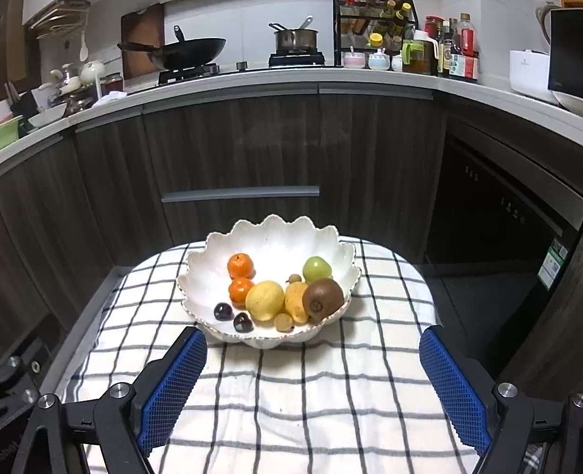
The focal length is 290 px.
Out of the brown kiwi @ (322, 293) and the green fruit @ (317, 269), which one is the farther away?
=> green fruit
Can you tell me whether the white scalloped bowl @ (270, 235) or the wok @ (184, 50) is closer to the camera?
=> white scalloped bowl
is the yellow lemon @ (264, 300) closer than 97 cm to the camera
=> yep
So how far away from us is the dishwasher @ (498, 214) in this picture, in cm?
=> 52.9
